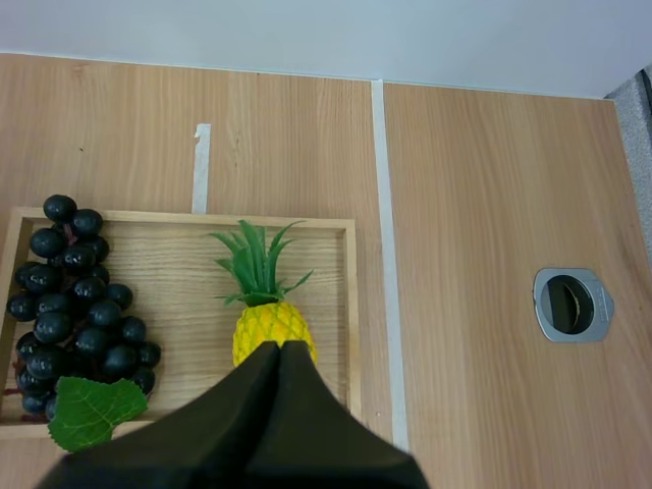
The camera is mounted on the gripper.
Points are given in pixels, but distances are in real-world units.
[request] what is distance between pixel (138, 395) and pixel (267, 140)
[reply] Roughly 0.232 metres
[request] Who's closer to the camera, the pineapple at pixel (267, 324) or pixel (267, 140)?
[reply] The pineapple at pixel (267, 324)
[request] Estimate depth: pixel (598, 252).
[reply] Roughly 0.382 metres
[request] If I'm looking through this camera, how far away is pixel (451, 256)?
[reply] Roughly 0.359 metres
